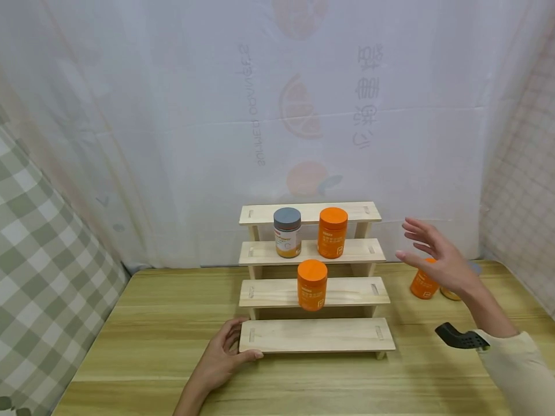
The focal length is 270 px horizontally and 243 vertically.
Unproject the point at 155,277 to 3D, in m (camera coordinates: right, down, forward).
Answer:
(-0.330, 0.209, 0.738)

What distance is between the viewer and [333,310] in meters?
0.600

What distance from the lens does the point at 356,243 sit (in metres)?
0.579

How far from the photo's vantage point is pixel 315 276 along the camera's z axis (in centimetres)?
46.0

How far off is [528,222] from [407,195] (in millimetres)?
260

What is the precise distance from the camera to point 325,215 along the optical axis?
50.2cm

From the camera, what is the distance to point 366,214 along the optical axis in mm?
569

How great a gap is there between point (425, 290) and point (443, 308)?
0.057 m

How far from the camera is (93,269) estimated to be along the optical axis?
61.1 cm

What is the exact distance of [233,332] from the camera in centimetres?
56.5

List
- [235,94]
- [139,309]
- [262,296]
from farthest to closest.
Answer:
1. [139,309]
2. [262,296]
3. [235,94]

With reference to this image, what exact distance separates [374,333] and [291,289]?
0.608 feet

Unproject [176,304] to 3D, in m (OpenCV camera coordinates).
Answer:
(-0.248, 0.265, 0.666)

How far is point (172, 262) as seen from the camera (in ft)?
2.497

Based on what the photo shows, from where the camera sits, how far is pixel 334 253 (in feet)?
1.730

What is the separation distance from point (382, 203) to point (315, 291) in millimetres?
314

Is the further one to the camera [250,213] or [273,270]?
[273,270]

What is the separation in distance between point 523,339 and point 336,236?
0.297 m

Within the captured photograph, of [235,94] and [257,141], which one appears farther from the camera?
[257,141]

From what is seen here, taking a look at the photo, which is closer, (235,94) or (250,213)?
(235,94)

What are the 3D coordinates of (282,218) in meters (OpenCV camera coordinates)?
(0.010, 0.022, 0.506)

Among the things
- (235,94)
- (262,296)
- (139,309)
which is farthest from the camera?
(139,309)

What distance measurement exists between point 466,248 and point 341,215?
0.443 meters
